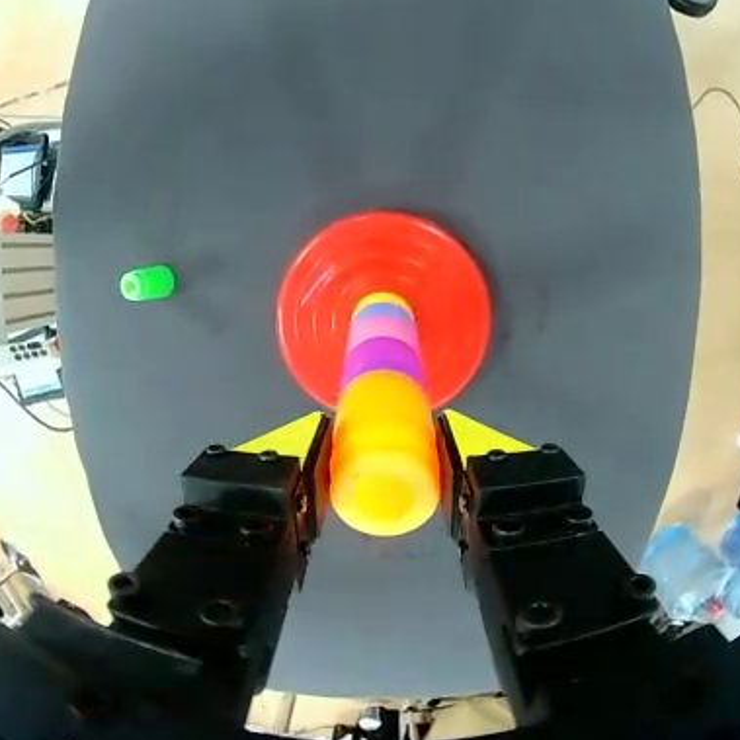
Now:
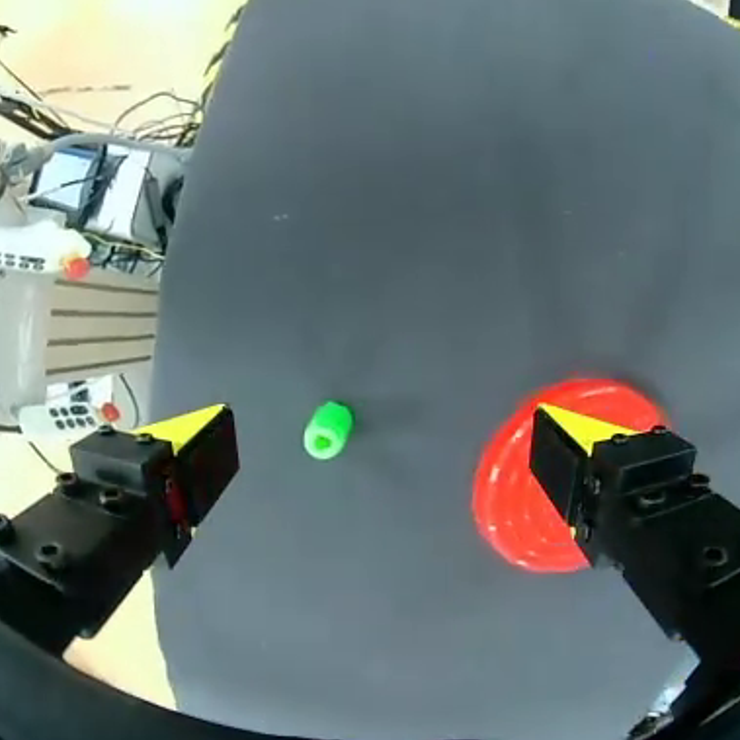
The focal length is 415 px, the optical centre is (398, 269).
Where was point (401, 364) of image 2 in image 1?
[202, 222]
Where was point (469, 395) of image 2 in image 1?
[257, 238]
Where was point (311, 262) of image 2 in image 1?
[137, 161]
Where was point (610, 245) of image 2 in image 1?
[375, 85]
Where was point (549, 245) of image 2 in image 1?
[312, 98]
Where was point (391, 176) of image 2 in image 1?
[185, 82]
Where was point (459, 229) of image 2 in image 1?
[235, 105]
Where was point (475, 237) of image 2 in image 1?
[248, 108]
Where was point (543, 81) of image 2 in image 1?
out of view
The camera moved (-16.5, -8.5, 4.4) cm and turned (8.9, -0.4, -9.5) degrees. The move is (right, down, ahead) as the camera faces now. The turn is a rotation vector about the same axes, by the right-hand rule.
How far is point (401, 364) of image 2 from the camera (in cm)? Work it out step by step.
Match in image 1: (202, 222)
Lens distortion: too large to triangulate
Depth by eye ≈ 29.1 cm
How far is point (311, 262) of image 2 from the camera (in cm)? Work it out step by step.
Match in image 1: (137, 161)
Lens distortion: too large to triangulate
Depth by eye ≈ 29.9 cm
